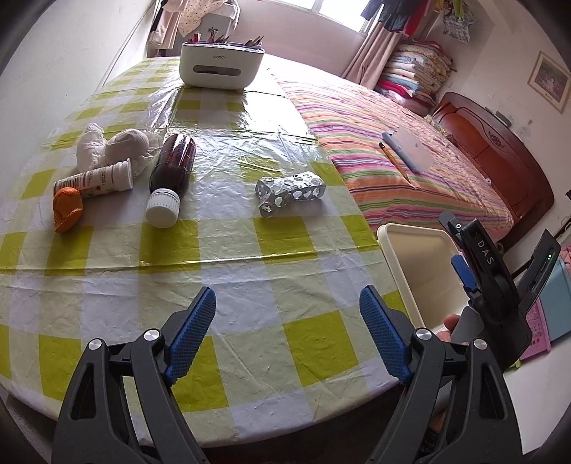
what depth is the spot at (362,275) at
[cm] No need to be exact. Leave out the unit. 23
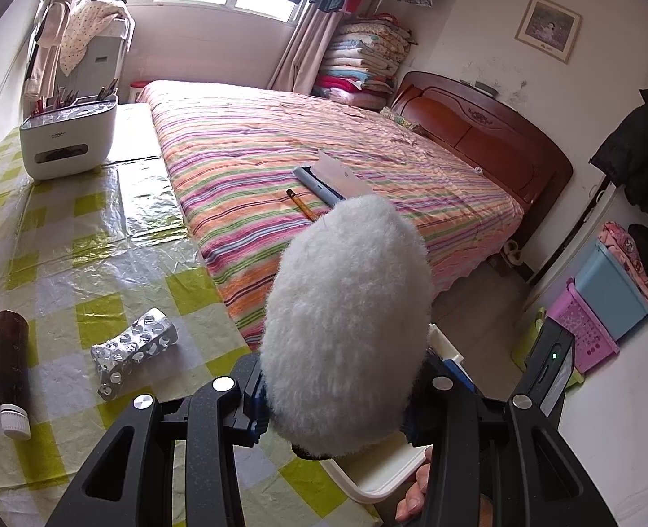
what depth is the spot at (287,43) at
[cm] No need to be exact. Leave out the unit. 214
